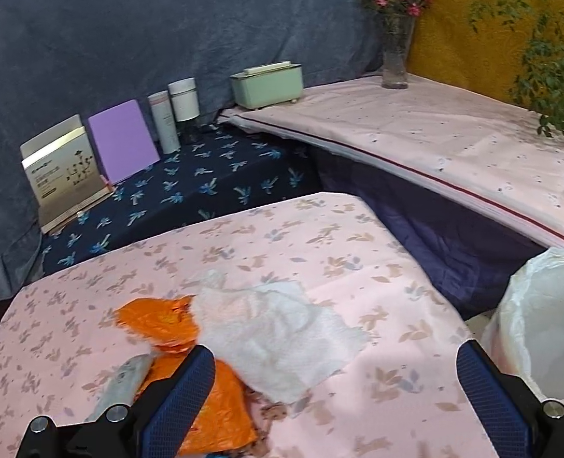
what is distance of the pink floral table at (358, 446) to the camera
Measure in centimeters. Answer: It's roughly 19.6 cm from the lens.
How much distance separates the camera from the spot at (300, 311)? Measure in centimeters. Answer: 28.5 cm, roughly.
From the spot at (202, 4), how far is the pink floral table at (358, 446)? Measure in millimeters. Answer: Roughly 1069 mm.
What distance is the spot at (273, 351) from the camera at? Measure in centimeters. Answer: About 25.4 cm.
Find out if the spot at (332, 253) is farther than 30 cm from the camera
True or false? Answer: true
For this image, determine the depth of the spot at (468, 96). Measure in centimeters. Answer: Roughly 88.5 cm from the viewpoint.
